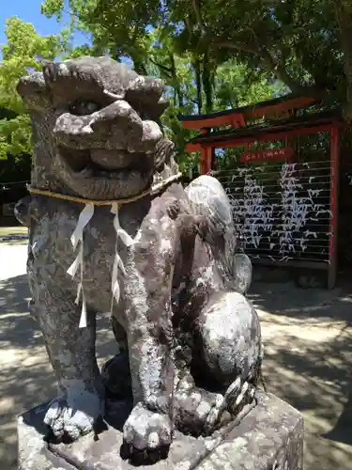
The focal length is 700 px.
How distant is the spot at pixel (x=147, y=178) from the stone komainu statue at (x=131, y=260) in m?
Roughly 0.18 m.
Would you say the stone komainu statue at (x=131, y=260) lies more than 0.65 m from where the camera is? (yes/no)
yes
I need to know if the white paper shide streamer at (x=80, y=258) is closer than 3 m to the camera. (yes/no)
yes
